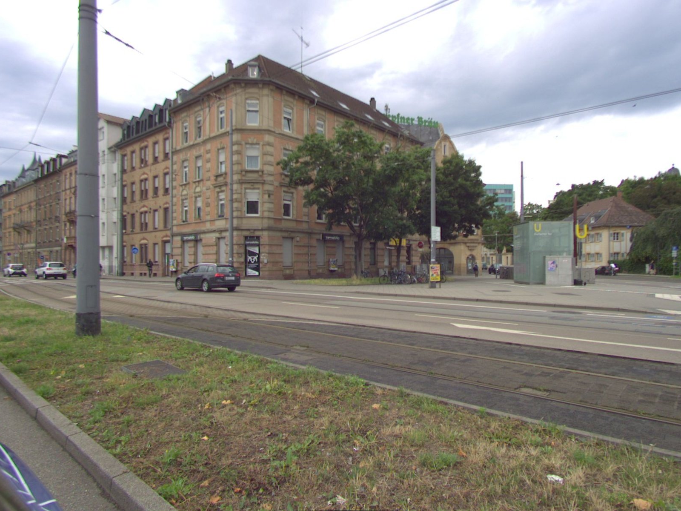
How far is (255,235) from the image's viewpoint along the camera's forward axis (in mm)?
33527

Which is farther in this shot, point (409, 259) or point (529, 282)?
point (409, 259)

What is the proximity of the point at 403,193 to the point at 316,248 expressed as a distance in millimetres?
9428

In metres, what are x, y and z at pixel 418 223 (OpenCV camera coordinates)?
(7.37, -2.93, 39.83)

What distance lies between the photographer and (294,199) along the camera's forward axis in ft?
118

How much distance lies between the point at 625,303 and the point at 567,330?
8051 mm

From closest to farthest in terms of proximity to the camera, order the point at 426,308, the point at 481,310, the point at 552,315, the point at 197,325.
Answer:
the point at 197,325, the point at 552,315, the point at 481,310, the point at 426,308

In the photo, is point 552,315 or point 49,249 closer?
point 552,315

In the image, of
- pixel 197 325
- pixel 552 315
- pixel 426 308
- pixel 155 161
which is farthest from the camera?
pixel 155 161

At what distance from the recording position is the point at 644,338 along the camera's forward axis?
837 cm

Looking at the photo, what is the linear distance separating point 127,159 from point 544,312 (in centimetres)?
4689

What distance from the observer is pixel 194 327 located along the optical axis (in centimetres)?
999

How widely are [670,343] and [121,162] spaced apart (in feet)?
165

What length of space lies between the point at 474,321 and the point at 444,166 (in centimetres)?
3078

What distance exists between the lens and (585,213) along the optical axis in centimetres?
7686

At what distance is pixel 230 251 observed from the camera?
32.5 meters

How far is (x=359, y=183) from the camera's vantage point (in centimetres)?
2785

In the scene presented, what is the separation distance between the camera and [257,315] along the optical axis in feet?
39.8

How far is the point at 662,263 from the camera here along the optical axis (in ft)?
181

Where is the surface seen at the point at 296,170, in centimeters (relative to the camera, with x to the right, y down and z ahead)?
(-305, -568, 2920)

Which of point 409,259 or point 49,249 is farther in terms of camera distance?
point 49,249

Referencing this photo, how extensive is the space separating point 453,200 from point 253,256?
18600 millimetres

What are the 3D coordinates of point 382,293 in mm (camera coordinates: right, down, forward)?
(2074, 1821, 20753)
